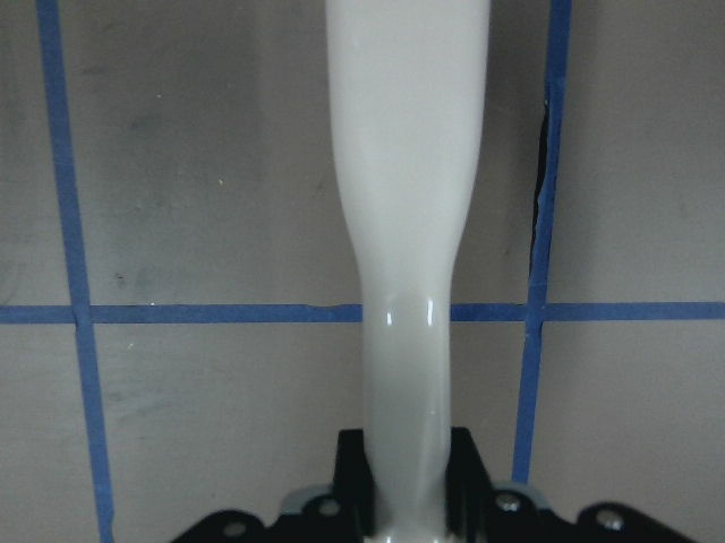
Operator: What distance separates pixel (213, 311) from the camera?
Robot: About 27.2 centimetres.
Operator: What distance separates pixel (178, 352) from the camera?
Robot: About 27.6 centimetres.
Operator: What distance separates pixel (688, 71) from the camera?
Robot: About 24.9 centimetres.
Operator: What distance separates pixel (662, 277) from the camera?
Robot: About 27.4 centimetres.
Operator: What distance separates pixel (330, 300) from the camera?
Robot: About 27.2 centimetres.
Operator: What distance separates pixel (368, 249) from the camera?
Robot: About 13.7 centimetres.
